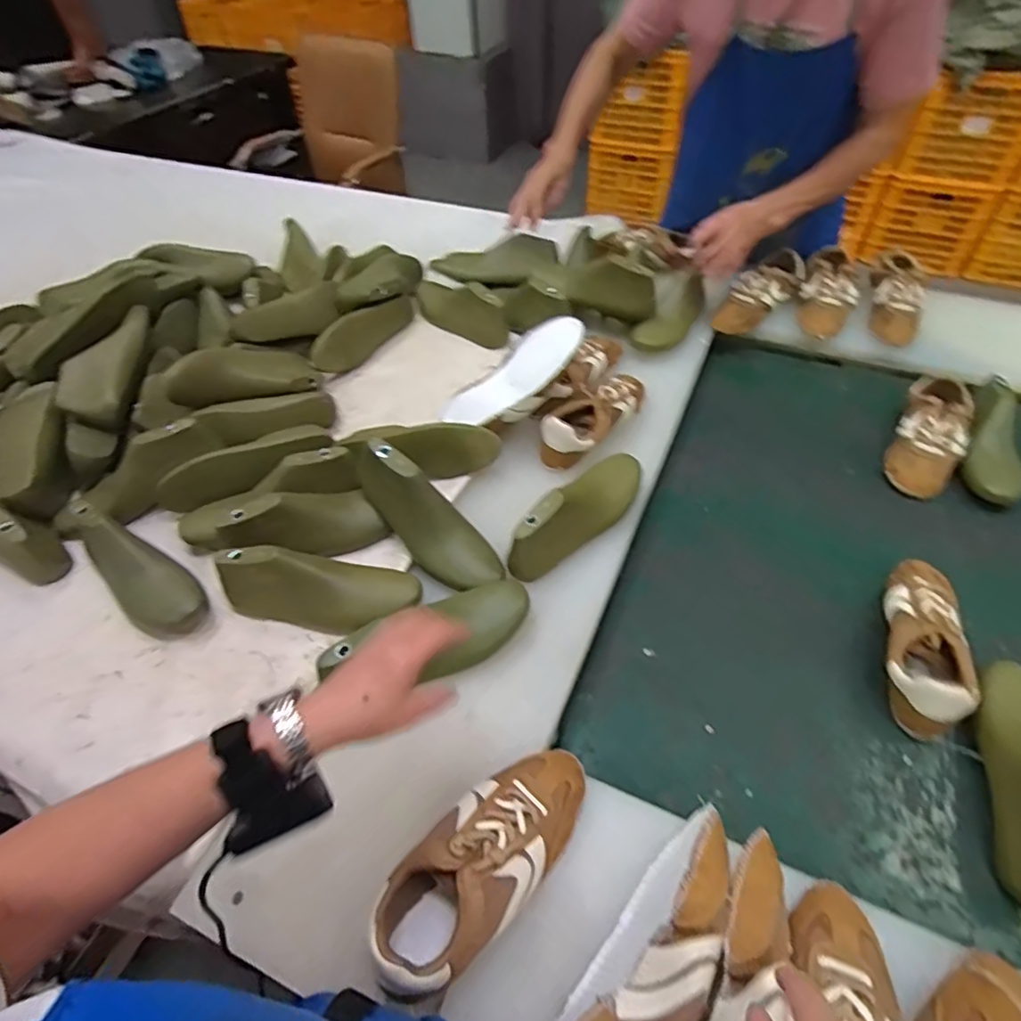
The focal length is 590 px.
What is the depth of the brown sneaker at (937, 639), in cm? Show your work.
Edge pixels: (915, 559), (933, 739)
True size across the line of sight ≈ 20.5 cm
Size in the image = √((933 - 915)² + (739 - 559)²) = 181 px
Distance = focal length × true size / size in the image = 590 × 20.5 / 181 = 66.8 cm
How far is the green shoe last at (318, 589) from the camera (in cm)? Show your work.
Edge pixels: (214, 559), (420, 599)
True size across the line of sight ≈ 23.6 cm
Size in the image = √((420 - 214)² + (599 - 559)²) = 210 px
Distance = focal length × true size / size in the image = 590 × 23.6 / 210 = 66.3 cm
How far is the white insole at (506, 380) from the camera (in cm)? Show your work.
Edge pixels: (460, 424), (579, 319)
True size across the line of sight ≈ 22.1 cm
Size in the image = √((579 - 460)² + (424 - 319)²) = 159 px
Distance = focal length × true size / size in the image = 590 × 22.1 / 159 = 82.0 cm
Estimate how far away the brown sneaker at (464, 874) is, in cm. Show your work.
Edge pixels: (579, 763), (376, 975)
True size across the line of sight ≈ 24.8 cm
Size in the image = √((579 - 376)² + (975 - 763)²) = 294 px
Distance = focal length × true size / size in the image = 590 × 24.8 / 294 = 49.8 cm
